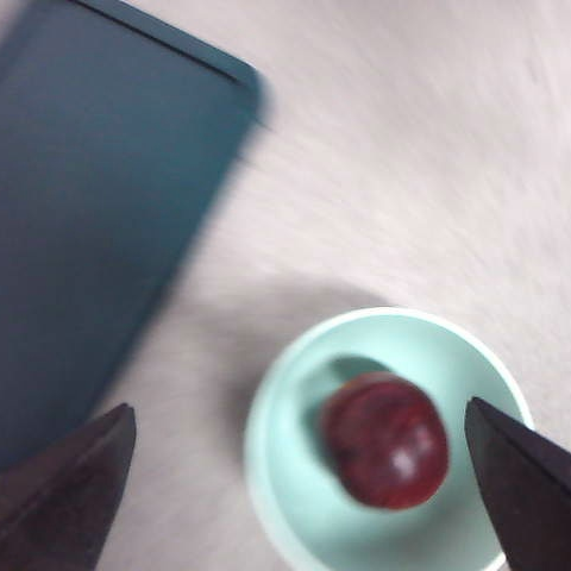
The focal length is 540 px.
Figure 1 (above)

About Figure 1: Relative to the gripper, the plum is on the right.
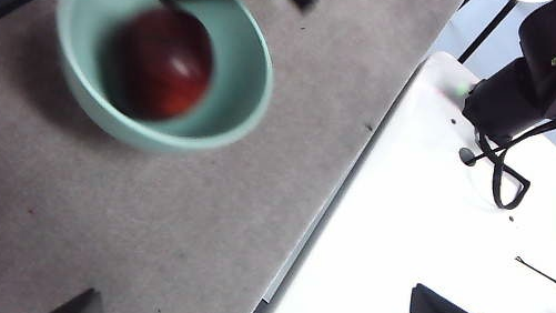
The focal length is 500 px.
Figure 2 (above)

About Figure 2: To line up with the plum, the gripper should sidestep left.
